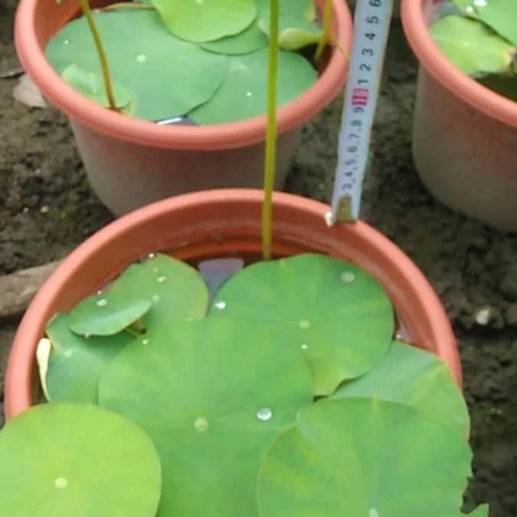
the depth at the terracotta plant pot near (x=150, y=145)?
=> Measured from the camera, the terracotta plant pot near (x=150, y=145) is 33.5 inches away.
the depth at the green stem near (x=270, y=105)?
=> Measured from the camera, the green stem near (x=270, y=105) is 28.1 inches away.
the depth at the pot rim near (x=169, y=132)?
=> Measured from the camera, the pot rim near (x=169, y=132) is 33.2 inches away.
